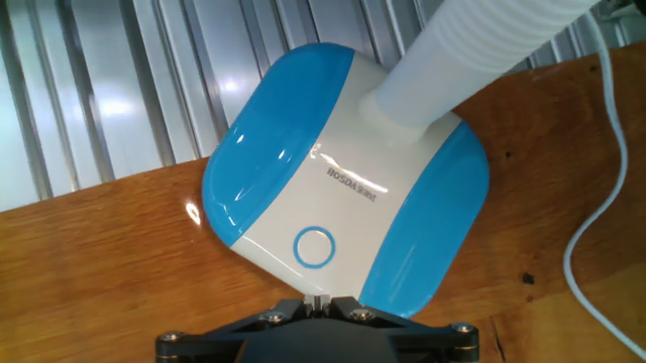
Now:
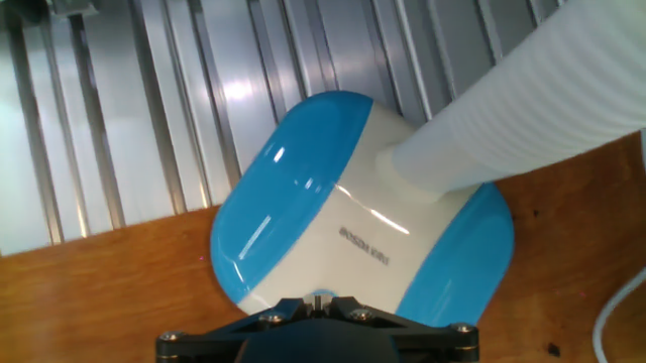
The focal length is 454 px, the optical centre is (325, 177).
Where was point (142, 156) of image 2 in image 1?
[129, 114]
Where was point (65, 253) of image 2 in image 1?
[54, 208]
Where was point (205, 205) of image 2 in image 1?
[194, 158]
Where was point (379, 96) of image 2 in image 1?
[356, 50]
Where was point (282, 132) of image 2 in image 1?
[266, 84]
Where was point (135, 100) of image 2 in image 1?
[119, 59]
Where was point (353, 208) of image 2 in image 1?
[338, 150]
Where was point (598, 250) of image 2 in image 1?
[565, 187]
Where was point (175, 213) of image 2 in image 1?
[164, 166]
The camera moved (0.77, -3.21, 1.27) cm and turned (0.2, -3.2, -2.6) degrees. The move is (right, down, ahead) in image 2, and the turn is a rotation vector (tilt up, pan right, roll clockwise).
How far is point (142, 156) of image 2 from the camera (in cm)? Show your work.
Match in image 1: (129, 114)
Lens distortion: small
Corrected for the turn = (129, 114) rotated by (-0.2, 3.2, 2.6) degrees = (161, 109)
Parallax in y = 109 - 156 = -47 px
Pixels from centre = 109 - 177 = -68 px
Depth = (focal length * move down - pixels from centre * move ahead) / parallax = (454 * (-3.21) - (-68) * 1.27) / (-47) = (-1457.34 - (-86.36)) / (-47) = -1370.98 / (-47) = 29.2 cm
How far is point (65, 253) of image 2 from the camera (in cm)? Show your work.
Match in image 1: (54, 208)
Lens distortion: small
Corrected for the turn = (54, 208) rotated by (-0.2, 3.2, 2.6) degrees = (86, 197)
Parallax in y = 197 - 253 = -56 px
Pixels from centre = 197 - 177 = 20 px
Depth = (focal length * move down - pixels from centre * move ahead) / parallax = (454 * (-3.21) - 20 * 1.27) / (-56) = (-1457.34 - 25.4) / (-56) = -1482.74 / (-56) = 26.5 cm
